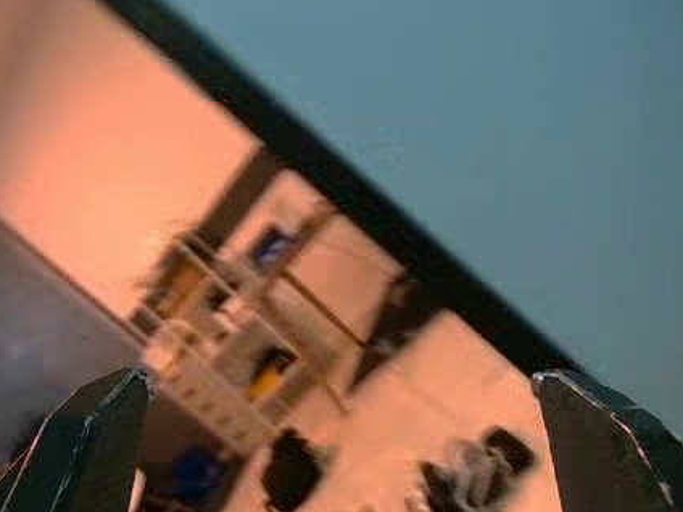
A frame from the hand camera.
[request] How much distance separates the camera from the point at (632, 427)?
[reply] about 0.082 meters
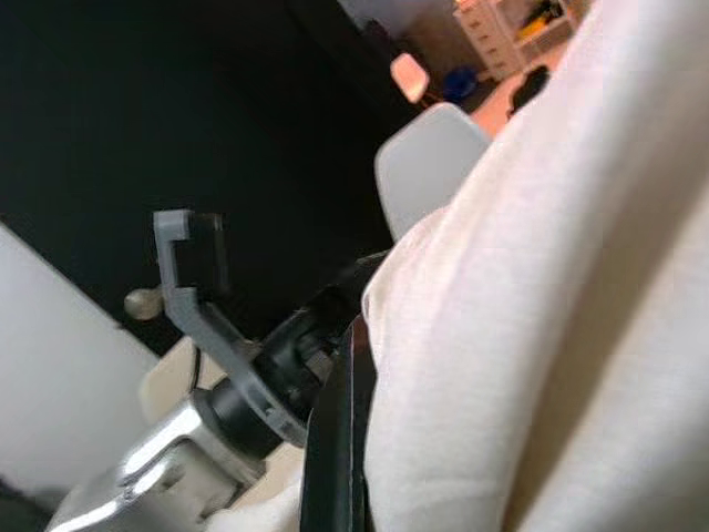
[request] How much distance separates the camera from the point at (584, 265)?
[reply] about 0.051 meters
